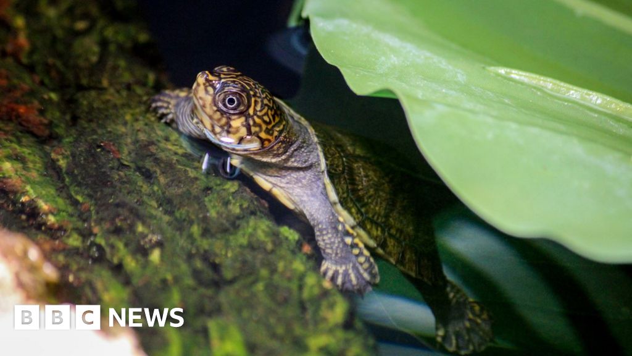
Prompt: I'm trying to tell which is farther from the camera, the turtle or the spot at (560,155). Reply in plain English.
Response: The turtle is further.

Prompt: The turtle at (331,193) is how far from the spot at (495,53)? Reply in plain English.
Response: 59 mm

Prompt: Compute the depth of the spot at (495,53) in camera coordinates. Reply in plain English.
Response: The depth is 132 mm.

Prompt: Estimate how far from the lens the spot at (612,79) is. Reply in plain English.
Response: Maybe 124 mm.

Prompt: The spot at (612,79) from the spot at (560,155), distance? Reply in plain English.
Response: 44 mm or so.

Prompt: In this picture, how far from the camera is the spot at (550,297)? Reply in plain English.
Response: Around 143 mm.

